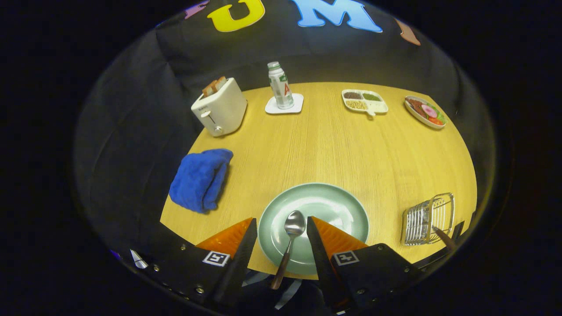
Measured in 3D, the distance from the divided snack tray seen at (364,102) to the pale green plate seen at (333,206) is four hundred twenty-two millimetres.
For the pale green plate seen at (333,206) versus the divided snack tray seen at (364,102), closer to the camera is the pale green plate.
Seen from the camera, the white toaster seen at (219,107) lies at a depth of three hundred thirty-seven millimetres.
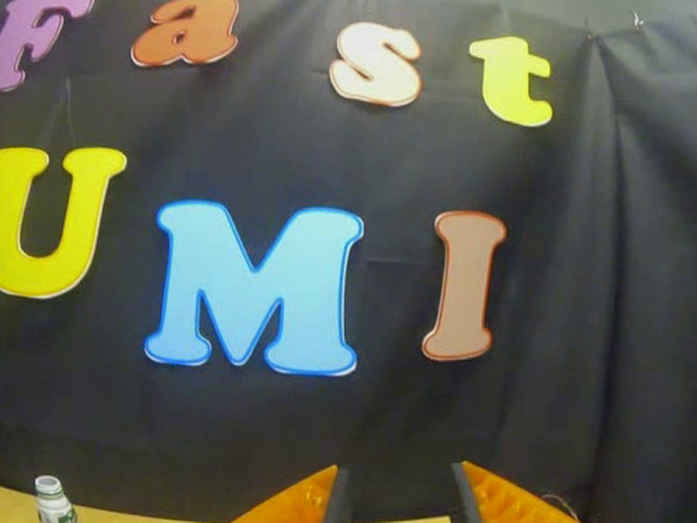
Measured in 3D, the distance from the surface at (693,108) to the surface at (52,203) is one thousand one hundred three millimetres.
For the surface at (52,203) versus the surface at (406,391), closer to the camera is the surface at (52,203).
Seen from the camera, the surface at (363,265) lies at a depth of seven hundred seven millimetres.
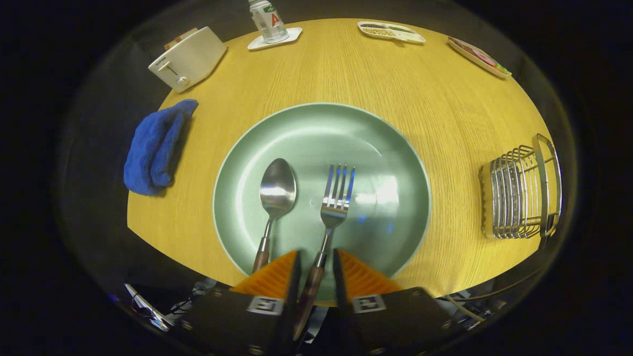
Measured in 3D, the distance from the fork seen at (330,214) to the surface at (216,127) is two hundred seventeen millimetres.
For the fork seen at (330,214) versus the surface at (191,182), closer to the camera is the fork seen at (330,214).
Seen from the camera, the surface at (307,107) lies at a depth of one hundred sixty-three millimetres.
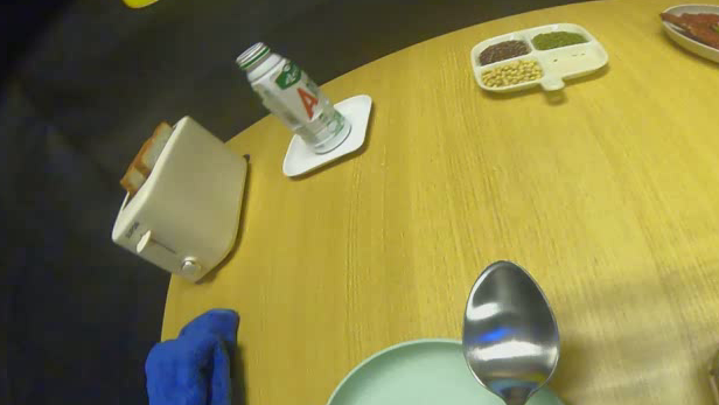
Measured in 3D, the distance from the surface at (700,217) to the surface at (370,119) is four hundred twenty-five millimetres.
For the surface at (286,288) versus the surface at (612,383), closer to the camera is the surface at (612,383).
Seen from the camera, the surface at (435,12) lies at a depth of five hundred forty-two millimetres.
